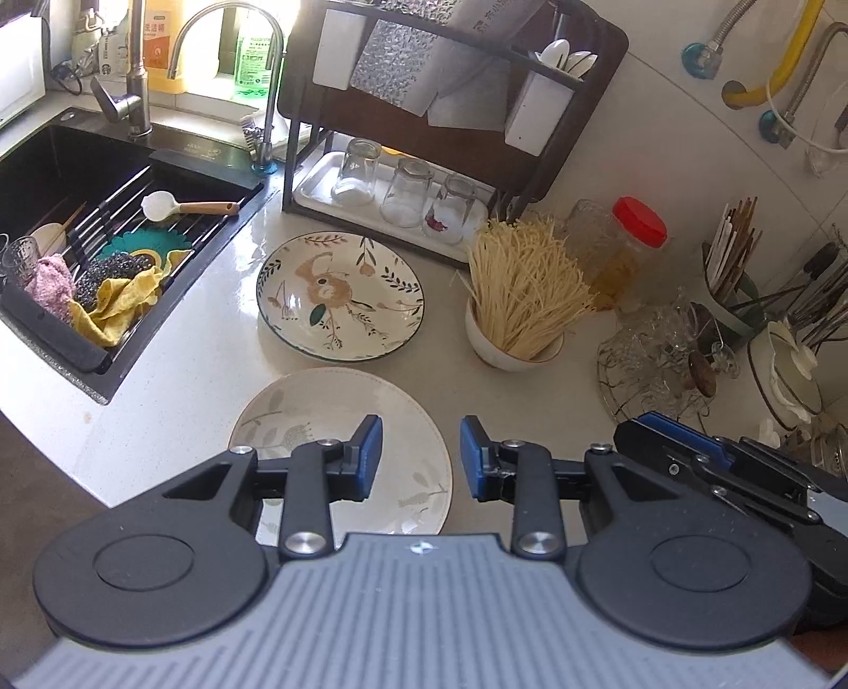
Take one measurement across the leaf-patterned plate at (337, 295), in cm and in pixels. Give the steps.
Physical span ≈ 18.6 cm
Edge pixels: (257, 296), (423, 296)
Span in the image = 423 - 257 = 166 px
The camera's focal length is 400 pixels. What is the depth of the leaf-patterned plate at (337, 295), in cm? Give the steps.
Distance from the camera = focal length · physical span / span in the image = 400 · 18.6 / 166 = 44.8 cm
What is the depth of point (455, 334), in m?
0.475
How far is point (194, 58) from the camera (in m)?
0.522
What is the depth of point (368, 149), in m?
0.507
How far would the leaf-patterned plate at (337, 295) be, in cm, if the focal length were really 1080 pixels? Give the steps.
Distance from the camera = focal length · physical span / span in the image = 1080 · 18.6 / 166 = 121.0 cm
